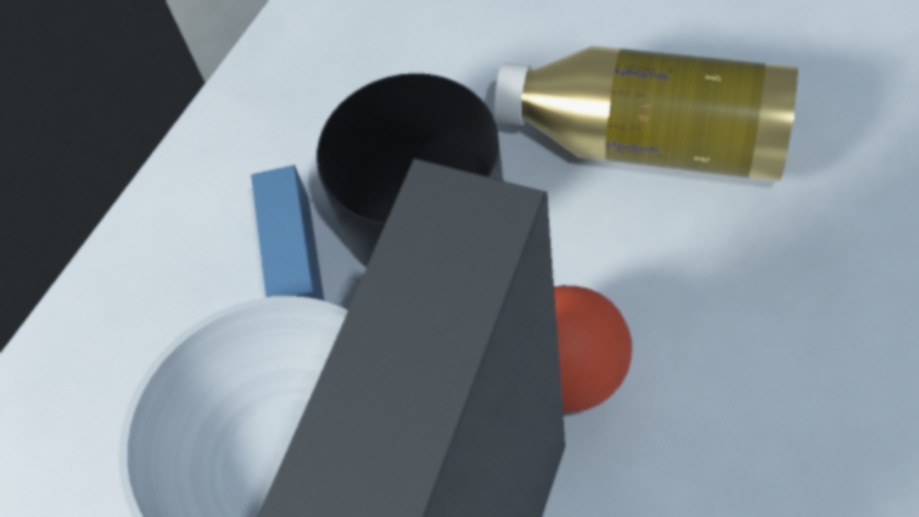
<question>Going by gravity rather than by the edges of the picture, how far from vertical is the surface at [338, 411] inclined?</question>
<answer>90°.</answer>
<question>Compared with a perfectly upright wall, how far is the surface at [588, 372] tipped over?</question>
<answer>40°.</answer>
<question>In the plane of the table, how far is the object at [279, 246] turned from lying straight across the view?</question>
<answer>79°.</answer>
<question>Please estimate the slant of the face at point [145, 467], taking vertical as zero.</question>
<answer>24°.</answer>
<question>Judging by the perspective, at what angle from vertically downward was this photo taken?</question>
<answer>29°.</answer>
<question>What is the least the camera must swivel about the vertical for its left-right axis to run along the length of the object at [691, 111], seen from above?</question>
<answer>12°.</answer>
